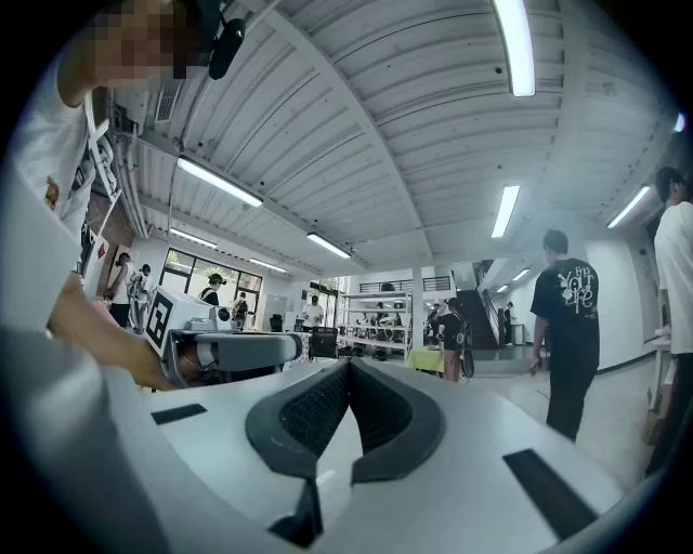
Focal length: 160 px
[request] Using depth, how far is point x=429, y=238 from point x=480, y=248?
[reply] approximately 145.6 cm
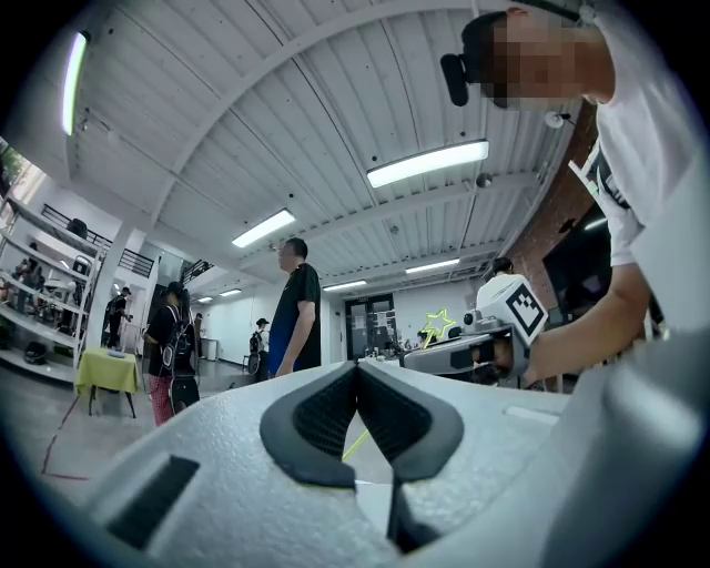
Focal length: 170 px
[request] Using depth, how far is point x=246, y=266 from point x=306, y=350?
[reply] approximately 341.3 cm
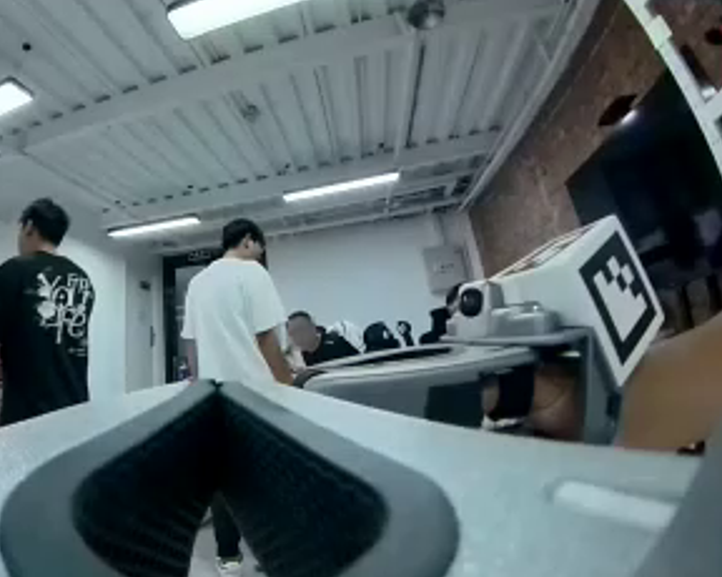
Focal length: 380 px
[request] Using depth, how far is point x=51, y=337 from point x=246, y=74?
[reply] approximately 201.4 cm
